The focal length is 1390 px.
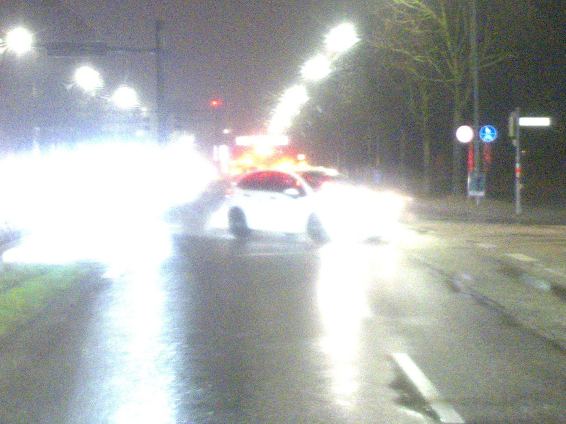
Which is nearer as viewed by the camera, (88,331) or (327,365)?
(327,365)

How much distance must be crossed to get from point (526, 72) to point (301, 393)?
145 feet

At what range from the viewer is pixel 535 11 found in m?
58.5

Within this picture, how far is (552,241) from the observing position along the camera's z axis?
26.9m

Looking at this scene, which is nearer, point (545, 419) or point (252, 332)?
point (545, 419)

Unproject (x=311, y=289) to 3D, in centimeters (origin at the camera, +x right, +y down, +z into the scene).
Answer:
(36, 96, 1729)

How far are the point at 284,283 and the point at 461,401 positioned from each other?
9.40 m

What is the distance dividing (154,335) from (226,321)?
55.4 inches

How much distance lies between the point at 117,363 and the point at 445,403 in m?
3.14

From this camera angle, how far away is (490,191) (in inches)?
2077

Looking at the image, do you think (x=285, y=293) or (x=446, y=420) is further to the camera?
(x=285, y=293)

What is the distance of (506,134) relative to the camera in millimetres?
52623

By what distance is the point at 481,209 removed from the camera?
5299 centimetres

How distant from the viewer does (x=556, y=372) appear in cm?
1077

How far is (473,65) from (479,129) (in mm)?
6036

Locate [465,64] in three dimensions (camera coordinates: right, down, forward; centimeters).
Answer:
(691, -556, 5264)

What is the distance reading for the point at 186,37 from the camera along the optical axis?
41.8 meters

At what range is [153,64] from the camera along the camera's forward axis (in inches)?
1649

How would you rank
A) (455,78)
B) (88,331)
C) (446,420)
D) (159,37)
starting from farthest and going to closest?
1. (455,78)
2. (159,37)
3. (88,331)
4. (446,420)

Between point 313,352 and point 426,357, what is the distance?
38.8 inches

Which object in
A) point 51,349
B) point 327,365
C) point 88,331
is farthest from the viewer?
point 88,331

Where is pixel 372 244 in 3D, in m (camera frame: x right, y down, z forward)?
(1.79, 0.65, 27.86)

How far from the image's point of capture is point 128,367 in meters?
10.9
